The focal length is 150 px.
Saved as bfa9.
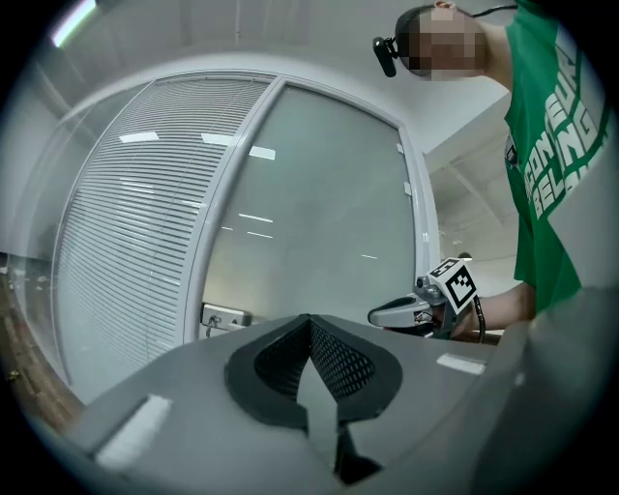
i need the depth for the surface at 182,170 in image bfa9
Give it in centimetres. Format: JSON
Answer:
{"result_cm": 41.7}
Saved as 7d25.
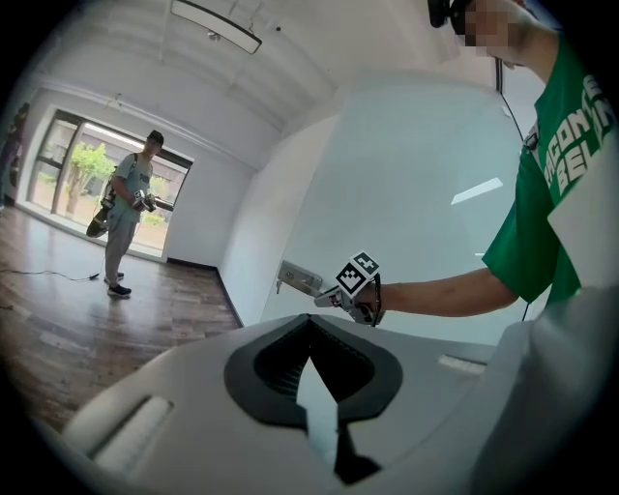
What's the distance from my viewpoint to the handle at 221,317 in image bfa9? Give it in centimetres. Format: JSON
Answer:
{"result_cm": 40.3}
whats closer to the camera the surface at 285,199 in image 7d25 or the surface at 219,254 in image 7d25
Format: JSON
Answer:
{"result": "surface at 285,199 in image 7d25"}
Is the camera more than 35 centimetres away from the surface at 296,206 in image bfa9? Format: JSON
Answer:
{"result": true}
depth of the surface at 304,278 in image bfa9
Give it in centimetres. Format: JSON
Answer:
{"result_cm": 49.7}
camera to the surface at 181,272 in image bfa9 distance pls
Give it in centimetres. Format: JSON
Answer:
{"result_cm": 37.1}
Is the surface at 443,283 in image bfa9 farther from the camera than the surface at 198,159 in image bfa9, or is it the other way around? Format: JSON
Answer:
{"result": "surface at 198,159 in image bfa9"}
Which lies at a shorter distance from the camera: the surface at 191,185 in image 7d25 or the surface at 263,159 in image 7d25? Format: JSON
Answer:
{"result": "surface at 191,185 in image 7d25"}
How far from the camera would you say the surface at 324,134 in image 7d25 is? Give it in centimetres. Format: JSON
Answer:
{"result_cm": 147.2}
